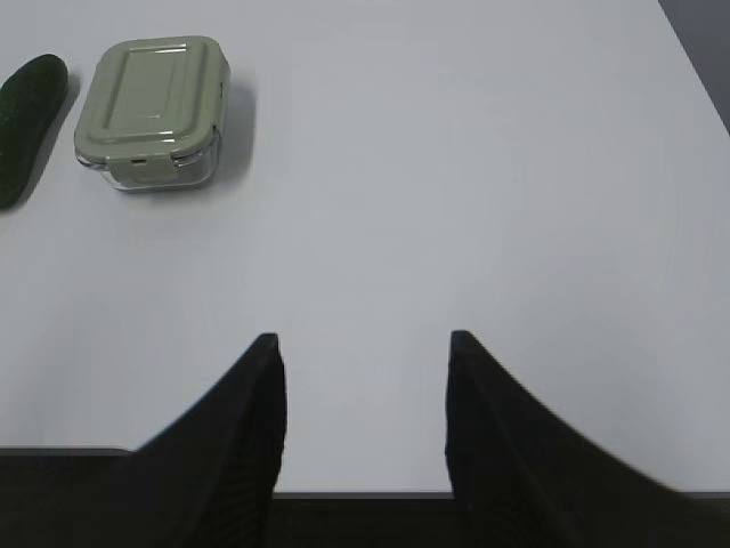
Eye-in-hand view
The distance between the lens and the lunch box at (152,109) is 42 cm.
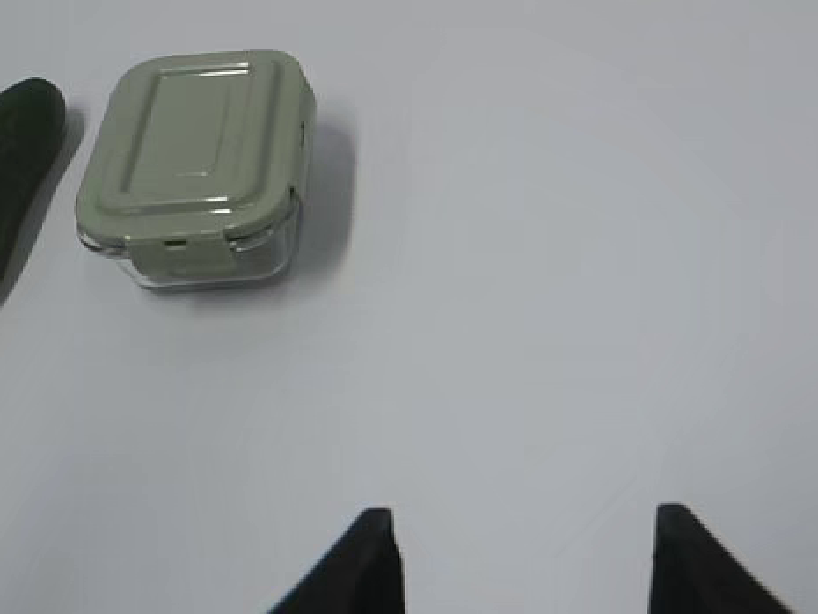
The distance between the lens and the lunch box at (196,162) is 42 cm.
